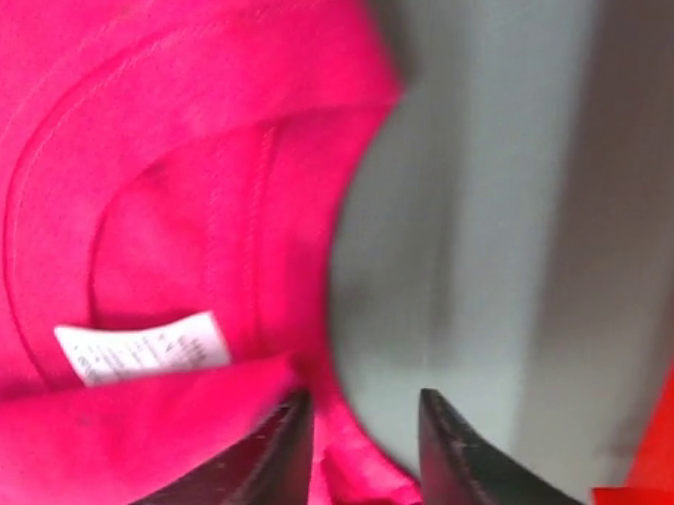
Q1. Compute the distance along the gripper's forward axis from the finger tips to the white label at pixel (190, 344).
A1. 0.5 in.

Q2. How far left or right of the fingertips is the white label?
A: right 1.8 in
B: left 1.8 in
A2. B: left 1.8 in

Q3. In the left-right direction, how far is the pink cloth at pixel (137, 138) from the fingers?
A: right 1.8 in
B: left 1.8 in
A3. B: left 1.8 in

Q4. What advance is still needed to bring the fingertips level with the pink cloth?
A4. 0.9 in.

